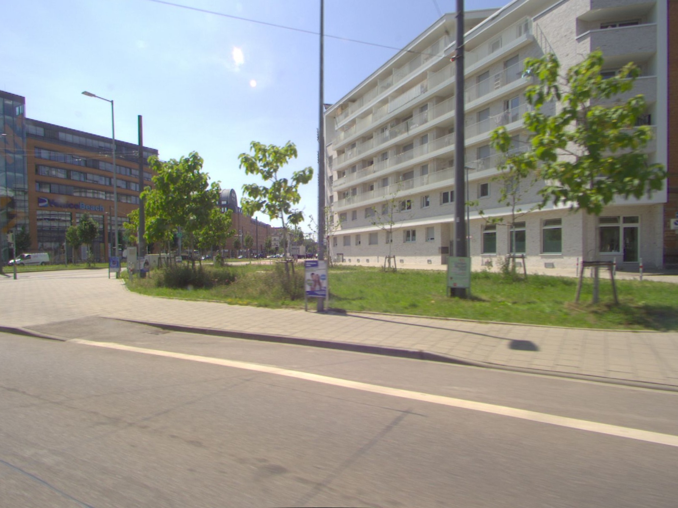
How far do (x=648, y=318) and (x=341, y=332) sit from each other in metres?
6.54

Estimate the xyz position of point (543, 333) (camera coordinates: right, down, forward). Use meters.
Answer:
(3.73, 1.41, 7.81)

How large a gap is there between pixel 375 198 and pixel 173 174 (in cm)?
3224

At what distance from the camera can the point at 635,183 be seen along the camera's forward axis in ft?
28.0

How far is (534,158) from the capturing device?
10455mm

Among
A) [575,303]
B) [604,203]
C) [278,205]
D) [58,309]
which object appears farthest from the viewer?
[278,205]

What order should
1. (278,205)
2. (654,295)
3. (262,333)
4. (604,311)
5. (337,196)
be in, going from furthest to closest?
(337,196)
(278,205)
(654,295)
(604,311)
(262,333)

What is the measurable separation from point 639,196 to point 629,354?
145 inches

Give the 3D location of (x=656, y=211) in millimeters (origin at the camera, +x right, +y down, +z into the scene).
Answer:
(18899, -2431, 25870)

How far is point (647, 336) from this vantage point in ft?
24.5

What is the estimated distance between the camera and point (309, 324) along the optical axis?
8.86m

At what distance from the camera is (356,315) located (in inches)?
387

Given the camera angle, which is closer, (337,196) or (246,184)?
(246,184)

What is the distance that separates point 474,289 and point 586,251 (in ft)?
54.4

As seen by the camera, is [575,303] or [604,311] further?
[575,303]

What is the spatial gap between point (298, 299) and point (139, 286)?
8916mm

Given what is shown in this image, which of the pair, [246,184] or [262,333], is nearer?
[262,333]

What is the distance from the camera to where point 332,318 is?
31.1 feet

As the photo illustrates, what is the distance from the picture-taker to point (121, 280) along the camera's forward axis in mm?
22118

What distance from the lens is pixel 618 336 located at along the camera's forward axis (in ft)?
24.4

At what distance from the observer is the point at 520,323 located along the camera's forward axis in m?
8.60

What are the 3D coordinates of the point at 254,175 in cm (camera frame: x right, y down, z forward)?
(-301, -268, 1471)

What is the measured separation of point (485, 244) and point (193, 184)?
24814 millimetres
